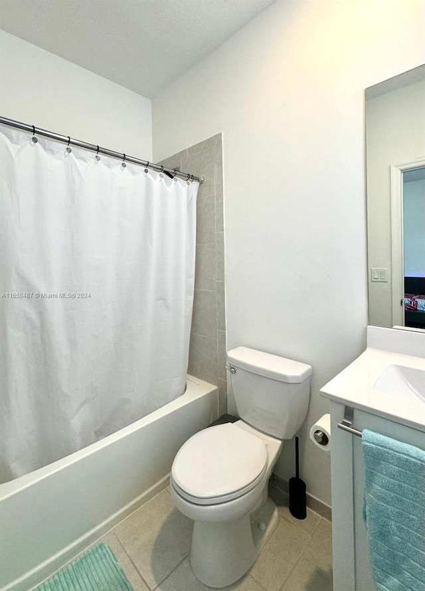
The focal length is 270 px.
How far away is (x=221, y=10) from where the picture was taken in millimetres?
1340

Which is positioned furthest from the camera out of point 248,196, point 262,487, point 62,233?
point 248,196

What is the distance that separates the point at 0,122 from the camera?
1.04m

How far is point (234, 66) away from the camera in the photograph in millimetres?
1503

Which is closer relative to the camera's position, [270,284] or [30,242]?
[30,242]

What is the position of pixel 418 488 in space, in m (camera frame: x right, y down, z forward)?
(0.46, 0.44, 0.60)

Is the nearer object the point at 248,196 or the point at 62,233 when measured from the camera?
the point at 62,233

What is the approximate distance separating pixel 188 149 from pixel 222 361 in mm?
1424

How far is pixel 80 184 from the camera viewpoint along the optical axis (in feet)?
4.23

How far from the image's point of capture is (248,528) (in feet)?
3.67

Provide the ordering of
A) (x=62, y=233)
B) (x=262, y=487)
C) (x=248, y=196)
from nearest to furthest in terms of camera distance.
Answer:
(x=262, y=487)
(x=62, y=233)
(x=248, y=196)

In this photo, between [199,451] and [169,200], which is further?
[169,200]

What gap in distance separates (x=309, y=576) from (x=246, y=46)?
98.8 inches

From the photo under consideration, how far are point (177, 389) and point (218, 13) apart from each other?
6.82 ft

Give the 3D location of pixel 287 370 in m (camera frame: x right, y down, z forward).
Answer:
(0.35, 0.35, 1.24)

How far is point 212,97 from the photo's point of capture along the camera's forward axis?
5.32ft

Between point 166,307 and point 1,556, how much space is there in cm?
120

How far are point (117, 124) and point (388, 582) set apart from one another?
2.52 m

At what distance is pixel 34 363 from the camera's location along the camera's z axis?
4.00 ft

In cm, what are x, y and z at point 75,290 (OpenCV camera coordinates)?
(-67, -2, 130)

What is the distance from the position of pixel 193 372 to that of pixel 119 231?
1.07 meters

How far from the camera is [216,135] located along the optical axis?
5.28ft

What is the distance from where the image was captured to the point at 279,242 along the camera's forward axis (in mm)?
1372
